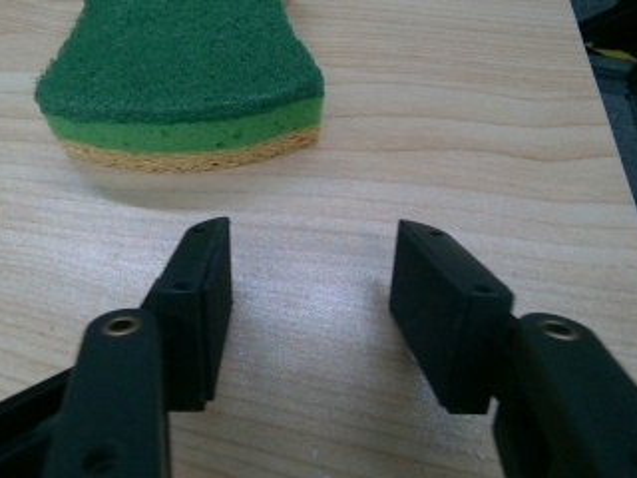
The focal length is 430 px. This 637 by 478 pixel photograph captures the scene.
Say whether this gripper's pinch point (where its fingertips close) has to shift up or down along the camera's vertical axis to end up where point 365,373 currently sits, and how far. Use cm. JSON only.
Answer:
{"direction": "down", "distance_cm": 2.6}

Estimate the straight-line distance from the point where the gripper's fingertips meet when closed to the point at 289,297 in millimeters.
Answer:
11

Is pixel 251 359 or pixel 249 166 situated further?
pixel 249 166

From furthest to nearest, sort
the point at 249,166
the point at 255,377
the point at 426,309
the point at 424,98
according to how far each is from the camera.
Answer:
the point at 424,98 > the point at 249,166 > the point at 255,377 > the point at 426,309

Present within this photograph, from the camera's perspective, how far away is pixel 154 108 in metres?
0.11

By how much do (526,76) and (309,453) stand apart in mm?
149

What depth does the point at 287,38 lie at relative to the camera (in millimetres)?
121

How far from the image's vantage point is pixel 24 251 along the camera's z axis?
0.11 meters

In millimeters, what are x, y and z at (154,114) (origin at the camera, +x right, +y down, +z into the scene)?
(-42, -32, 108)

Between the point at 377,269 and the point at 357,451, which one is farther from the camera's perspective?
the point at 377,269

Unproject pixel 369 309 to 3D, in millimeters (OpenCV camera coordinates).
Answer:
(13, 18, 114)

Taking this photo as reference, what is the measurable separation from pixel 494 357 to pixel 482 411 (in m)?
0.01

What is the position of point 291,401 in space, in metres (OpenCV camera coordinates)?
(-0.006, 0.038, 0.101)

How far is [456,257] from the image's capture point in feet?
0.27

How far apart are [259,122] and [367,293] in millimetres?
55

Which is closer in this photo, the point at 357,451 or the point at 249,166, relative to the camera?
the point at 357,451

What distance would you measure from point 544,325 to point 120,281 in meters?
0.10

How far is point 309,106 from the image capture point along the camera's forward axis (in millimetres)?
122

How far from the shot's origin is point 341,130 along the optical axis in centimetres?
14.4

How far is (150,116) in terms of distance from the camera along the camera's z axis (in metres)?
0.11

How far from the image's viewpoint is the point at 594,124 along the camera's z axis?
15.5 cm

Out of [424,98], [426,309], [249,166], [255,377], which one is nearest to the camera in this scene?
[426,309]

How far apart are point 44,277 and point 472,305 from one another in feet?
0.34

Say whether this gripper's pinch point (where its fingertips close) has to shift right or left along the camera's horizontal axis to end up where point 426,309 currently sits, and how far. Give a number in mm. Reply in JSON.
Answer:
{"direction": "right", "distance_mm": 22}

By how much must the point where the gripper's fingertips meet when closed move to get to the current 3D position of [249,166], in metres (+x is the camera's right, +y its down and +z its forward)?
(-0.019, -0.029, 0.020)

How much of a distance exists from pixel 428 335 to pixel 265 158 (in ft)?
0.25

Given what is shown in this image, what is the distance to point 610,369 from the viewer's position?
62mm
